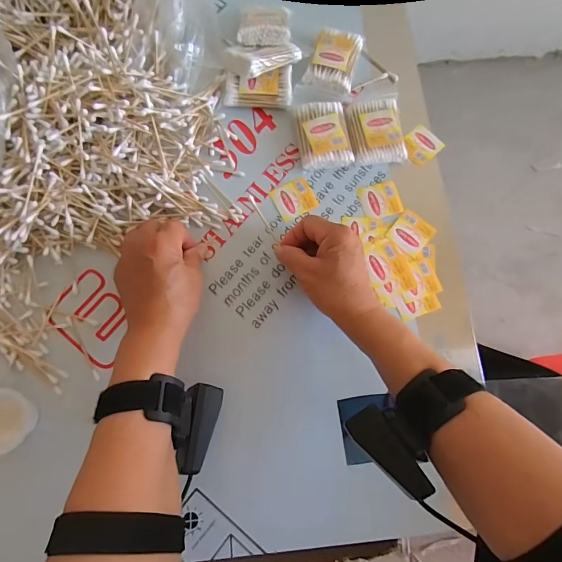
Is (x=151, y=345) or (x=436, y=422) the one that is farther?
(x=151, y=345)

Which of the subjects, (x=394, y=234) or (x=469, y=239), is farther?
(x=469, y=239)

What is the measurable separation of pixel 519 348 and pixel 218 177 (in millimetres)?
769

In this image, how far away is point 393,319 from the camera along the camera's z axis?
29.8cm

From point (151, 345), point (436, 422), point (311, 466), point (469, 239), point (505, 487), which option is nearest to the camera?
point (505, 487)

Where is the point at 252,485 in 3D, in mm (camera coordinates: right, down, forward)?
(-27, 192, 357)

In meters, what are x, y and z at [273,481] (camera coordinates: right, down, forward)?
(-0.007, 0.190, 0.358)

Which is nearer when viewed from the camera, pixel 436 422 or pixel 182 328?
pixel 436 422

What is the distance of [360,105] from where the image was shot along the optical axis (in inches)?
16.85

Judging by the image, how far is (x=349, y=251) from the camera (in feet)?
1.065

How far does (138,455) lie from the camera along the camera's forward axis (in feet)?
0.842

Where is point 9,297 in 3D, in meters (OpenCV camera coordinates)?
(-0.273, 0.017, 0.382)

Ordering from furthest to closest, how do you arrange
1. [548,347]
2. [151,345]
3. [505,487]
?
[548,347] > [151,345] > [505,487]

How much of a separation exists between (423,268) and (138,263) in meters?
0.282

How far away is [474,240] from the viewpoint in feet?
3.023

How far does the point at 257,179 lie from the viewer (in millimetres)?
422

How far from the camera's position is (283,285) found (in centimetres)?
39.5

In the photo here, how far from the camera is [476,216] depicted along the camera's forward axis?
3.066 feet

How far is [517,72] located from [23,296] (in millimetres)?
1187

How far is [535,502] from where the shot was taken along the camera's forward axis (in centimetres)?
21.3

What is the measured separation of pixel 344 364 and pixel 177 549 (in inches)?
8.01

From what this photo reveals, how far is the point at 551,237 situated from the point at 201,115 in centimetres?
86.4

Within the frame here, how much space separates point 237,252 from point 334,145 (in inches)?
6.20
